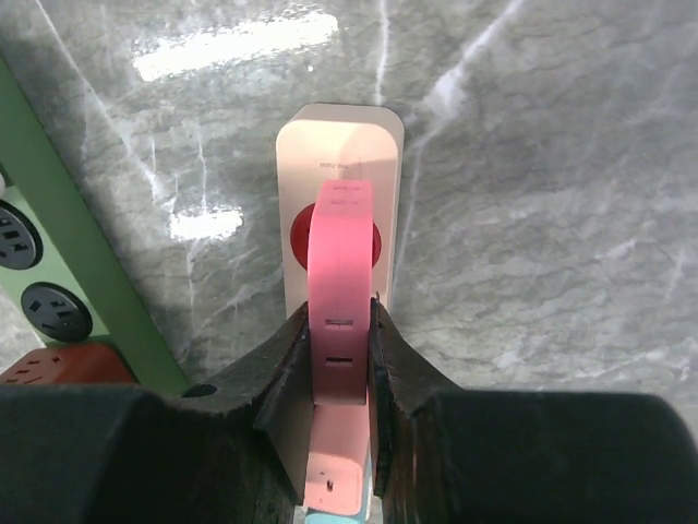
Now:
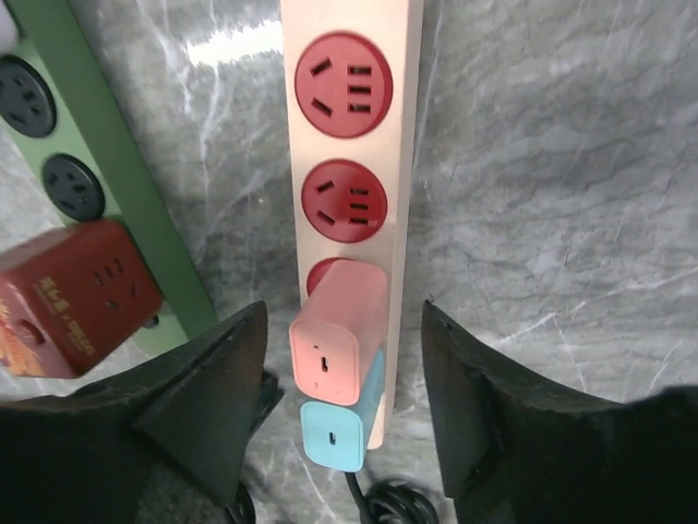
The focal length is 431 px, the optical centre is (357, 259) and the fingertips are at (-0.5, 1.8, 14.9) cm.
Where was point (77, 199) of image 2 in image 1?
[62, 323]
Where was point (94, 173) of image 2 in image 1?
[80, 299]
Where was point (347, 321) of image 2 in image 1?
[350, 452]
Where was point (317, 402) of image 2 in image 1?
[322, 513]
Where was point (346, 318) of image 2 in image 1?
[349, 450]
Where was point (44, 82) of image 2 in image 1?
[29, 221]
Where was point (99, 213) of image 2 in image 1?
[86, 335]
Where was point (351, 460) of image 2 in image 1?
out of view
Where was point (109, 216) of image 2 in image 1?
[96, 337]
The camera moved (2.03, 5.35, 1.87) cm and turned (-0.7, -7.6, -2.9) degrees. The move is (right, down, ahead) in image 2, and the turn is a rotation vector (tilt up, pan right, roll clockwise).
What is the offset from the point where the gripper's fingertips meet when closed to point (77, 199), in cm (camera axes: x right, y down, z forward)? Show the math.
Match in image 1: (62, 323)
Lens distortion: small
With the camera's turn undone = (62, 323) rotated by (0.7, 7.6, 2.9) degrees = (137, 301)
Parallax in y = 301 - 199 = 102 px
Pixels from centre = 301 - 259 = 42 px
Depth = (focal length · move down - pixels from centre · move ahead) / parallax = (431 · 5.35 - 42 · 1.87) / 102 = (2305.85 - 78.54) / 102 = 2227.31 / 102 = 21.8 cm
Right of the camera ≈ -14.3 cm
Down from the camera ≈ -3.1 cm
From the fingertips = (right, down, depth) - fingertips = (-14.3, -3.1, 21.8) - (-0.5, 1.8, 14.9) = (-13.8, -4.9, 6.9) cm
Would closing now pinch that exact spot? no
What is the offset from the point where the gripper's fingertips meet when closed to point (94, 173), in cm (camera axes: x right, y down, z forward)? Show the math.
Match in image 1: (80, 299)
Lens distortion: small
With the camera's turn undone = (80, 299) rotated by (0.7, 7.6, 2.9) degrees = (154, 279)
Parallax in y = 279 - 173 = 106 px
Pixels from centre = 279 - 259 = 20 px
Depth = (focal length · move down - pixels from centre · move ahead) / parallax = (431 · 5.35 - 20 · 1.87) / 106 = (2305.85 - 37.4) / 106 = 2268.45 / 106 = 21.4 cm
Right of the camera ≈ -13.2 cm
Down from the camera ≈ -4.4 cm
From the fingertips = (right, down, depth) - fingertips = (-13.2, -4.4, 21.4) - (-0.5, 1.8, 14.9) = (-12.7, -6.2, 6.5) cm
Would closing now pinch that exact spot? no
